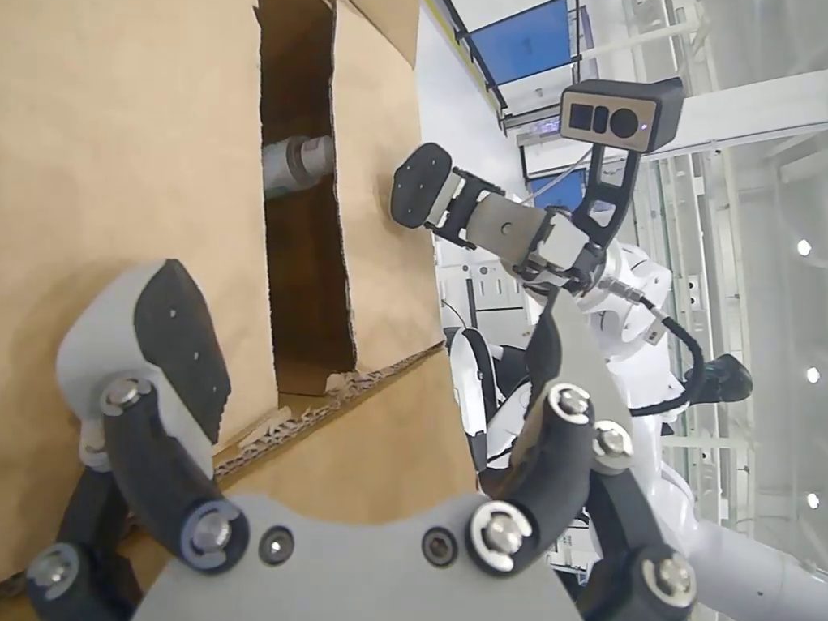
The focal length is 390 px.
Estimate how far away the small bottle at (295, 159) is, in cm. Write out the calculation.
Actual size ≈ 3.9 cm
Edges: (289, 137), (305, 190)
Apparent size = √((305 - 289)² + (190 - 137)²) = 55 px
Distance = focal length · actual size / apparent size = 390 · 3.9 / 55 = 27.7 cm
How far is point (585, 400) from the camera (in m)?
0.080
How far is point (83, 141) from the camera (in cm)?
10.3
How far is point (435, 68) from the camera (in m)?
3.136
